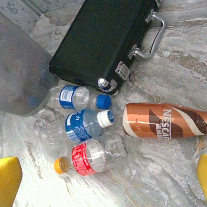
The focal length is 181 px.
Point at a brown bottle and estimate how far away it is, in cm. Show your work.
Pixel: (171, 120)
Edges: (182, 137), (182, 107)
Size in the image = 137 − 107 = 30 px
Physical size ≈ 4.5 cm
Depth = focal length × physical size ÷ size in the image = 181 × 4.5 ÷ 30 = 27.1 cm
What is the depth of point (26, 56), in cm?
43.4
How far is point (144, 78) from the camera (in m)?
0.377
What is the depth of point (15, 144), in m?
0.515
